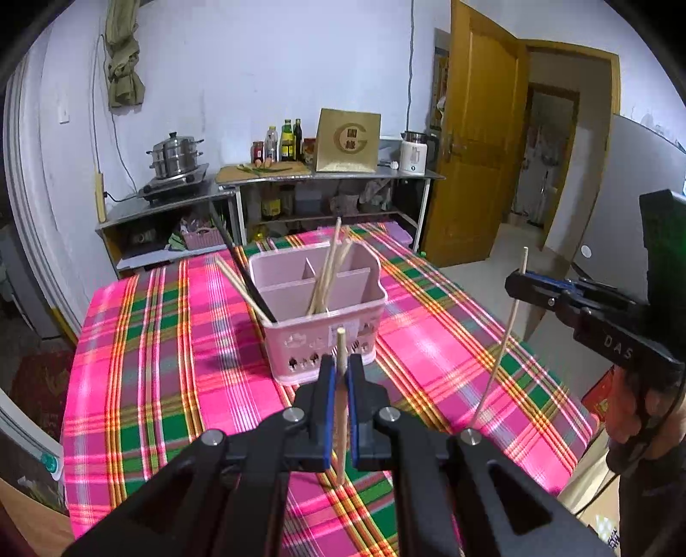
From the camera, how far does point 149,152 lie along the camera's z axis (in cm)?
89.8

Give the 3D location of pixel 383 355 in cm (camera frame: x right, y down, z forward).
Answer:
(6.4, 8.8, 37.1)

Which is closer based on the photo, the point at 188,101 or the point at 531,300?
the point at 531,300

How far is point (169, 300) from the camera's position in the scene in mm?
433

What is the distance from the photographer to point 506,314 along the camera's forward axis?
1.51 metres

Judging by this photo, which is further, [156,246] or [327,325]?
[156,246]

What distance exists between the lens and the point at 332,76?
1.17 meters

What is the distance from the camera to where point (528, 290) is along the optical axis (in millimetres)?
147

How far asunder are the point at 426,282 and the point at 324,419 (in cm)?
47.4

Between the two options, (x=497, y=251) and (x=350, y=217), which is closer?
(x=350, y=217)

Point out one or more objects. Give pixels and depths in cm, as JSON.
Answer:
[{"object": "kettle", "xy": [414, 157], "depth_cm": 120.0}, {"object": "pink utensil basket", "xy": [326, 339], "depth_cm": 30.3}, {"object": "plaid tablecloth", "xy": [172, 364], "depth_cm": 32.5}, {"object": "wooden door", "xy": [476, 150], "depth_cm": 134.6}, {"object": "steel pot", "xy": [174, 157], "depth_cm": 93.7}, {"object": "gold box", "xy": [347, 139], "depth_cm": 106.0}]

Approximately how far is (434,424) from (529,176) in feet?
12.98

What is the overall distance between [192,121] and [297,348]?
1.52 metres

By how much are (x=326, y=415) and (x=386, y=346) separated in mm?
314

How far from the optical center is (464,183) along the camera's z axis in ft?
4.83

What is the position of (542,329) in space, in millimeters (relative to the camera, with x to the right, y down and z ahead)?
(1070, 187, 1080)

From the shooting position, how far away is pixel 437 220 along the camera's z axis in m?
1.57

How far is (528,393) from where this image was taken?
12.11 inches
